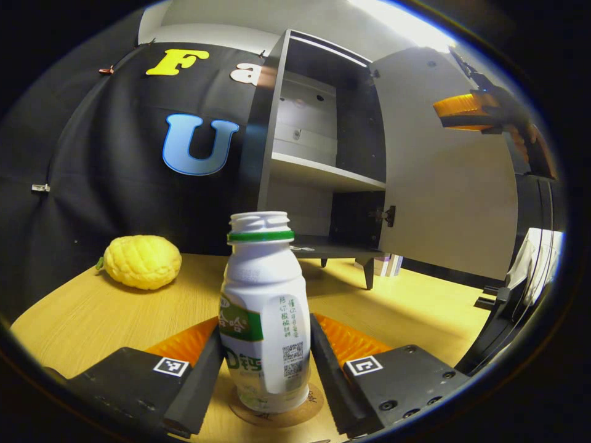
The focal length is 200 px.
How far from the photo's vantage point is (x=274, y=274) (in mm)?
99

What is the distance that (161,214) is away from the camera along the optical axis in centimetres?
61.7

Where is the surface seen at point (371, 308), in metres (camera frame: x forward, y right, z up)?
(0.407, 0.191, -0.232)

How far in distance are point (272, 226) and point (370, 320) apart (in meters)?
0.379

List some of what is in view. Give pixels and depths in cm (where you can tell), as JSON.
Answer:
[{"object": "cabinet door", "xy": [443, 178]}, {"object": "coaster", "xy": [277, 412]}, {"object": "bottle", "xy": [263, 320], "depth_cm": 8.8}]

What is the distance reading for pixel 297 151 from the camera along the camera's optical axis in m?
0.662

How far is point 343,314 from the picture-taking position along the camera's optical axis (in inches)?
14.58

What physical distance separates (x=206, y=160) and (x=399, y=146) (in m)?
0.682

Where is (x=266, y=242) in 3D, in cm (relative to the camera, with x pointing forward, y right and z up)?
(10.1, -1.5, -1.2)

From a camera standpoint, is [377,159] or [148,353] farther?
[377,159]

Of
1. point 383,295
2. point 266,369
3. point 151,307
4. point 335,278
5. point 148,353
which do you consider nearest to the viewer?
point 148,353

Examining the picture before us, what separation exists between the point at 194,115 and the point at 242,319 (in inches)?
34.53

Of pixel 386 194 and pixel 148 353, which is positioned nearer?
pixel 148 353

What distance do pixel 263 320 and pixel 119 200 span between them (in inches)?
31.45

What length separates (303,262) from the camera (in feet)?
2.588

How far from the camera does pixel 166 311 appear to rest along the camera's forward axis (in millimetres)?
265

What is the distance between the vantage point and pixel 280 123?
624 millimetres

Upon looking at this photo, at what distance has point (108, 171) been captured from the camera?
1.579 ft
